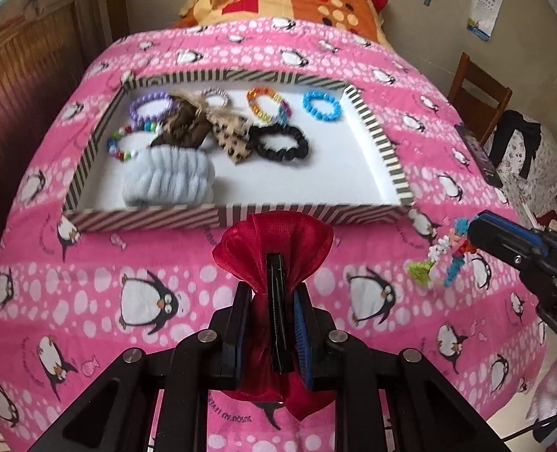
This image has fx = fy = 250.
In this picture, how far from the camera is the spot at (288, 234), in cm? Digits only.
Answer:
12.0
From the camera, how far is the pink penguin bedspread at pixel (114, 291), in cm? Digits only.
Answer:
16.7
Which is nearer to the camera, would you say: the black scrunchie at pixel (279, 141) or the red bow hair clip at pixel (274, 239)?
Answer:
red bow hair clip
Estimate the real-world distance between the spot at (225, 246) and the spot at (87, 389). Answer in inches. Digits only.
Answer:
3.5
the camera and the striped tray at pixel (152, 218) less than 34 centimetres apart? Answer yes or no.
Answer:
yes
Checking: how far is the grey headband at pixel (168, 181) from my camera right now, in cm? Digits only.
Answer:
17.4
